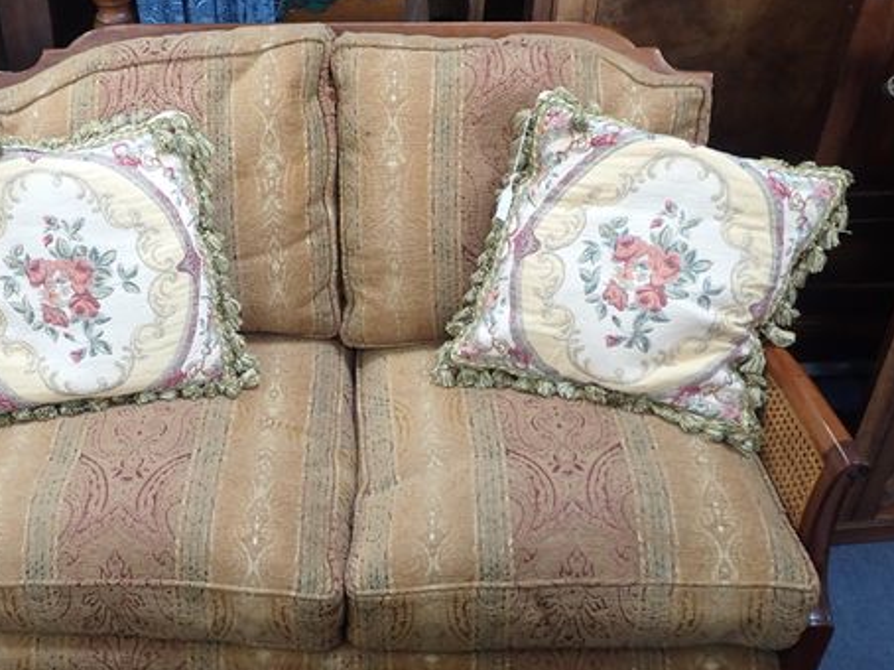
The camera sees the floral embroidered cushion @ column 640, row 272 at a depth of 2.05 metres.
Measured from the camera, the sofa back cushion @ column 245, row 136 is 2.20 metres away.
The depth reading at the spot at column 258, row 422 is 2.11 metres.
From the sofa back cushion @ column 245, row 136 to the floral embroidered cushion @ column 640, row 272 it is 0.59 metres.
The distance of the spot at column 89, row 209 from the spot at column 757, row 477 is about 0.96 metres.
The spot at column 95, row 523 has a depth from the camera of 1.96 metres.
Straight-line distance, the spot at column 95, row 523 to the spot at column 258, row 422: 0.28 metres.
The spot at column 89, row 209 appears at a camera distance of 2.07 metres.
